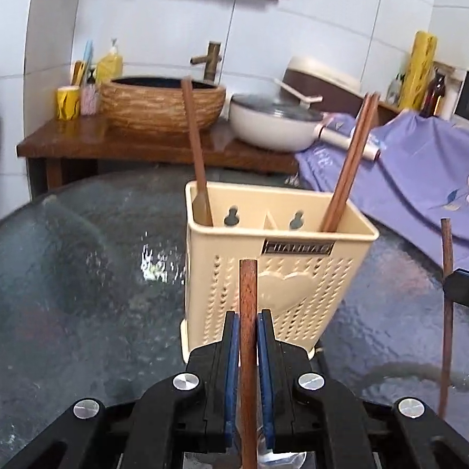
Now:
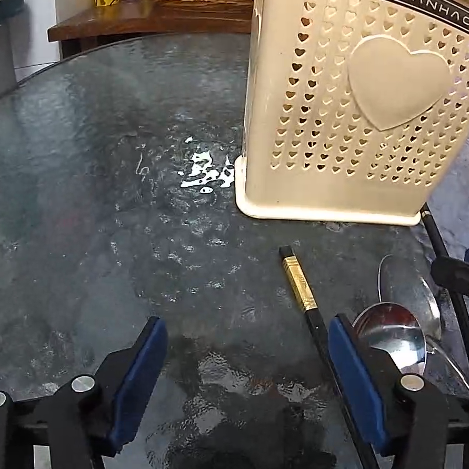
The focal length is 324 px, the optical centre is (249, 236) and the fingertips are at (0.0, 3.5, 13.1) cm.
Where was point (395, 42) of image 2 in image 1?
[272, 276]
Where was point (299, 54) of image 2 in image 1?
[212, 289]
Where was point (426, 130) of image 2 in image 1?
[303, 310]
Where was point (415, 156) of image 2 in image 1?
[298, 324]
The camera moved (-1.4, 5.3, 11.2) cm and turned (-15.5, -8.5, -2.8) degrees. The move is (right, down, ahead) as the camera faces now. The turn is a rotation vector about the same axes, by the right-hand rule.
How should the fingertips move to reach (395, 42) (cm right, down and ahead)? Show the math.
Match in image 1: (272, 276)
Lens distortion: too large to triangulate
Estimated depth ≈ 11.3 cm
Right of the camera ≈ 6.4 cm
Down from the camera ≈ -8.5 cm
Offset = (right, down, depth) - fingertips = (6.4, -8.5, 11.3) - (0.0, 3.5, 13.1) = (6.4, -12.0, -1.8) cm
Would the fingertips close on that exact spot? no
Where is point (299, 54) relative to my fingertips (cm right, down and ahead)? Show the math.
Match in image 1: (212, 289)
Lens distortion: too large to triangulate
Estimated depth ≈ 12.3 cm
Right of the camera ≈ 2.1 cm
Down from the camera ≈ -7.9 cm
Offset = (right, down, depth) - fingertips = (2.1, -7.9, 12.3) - (0.0, 3.5, 13.1) = (2.1, -11.4, -0.8) cm
Would the fingertips close on that exact spot? no
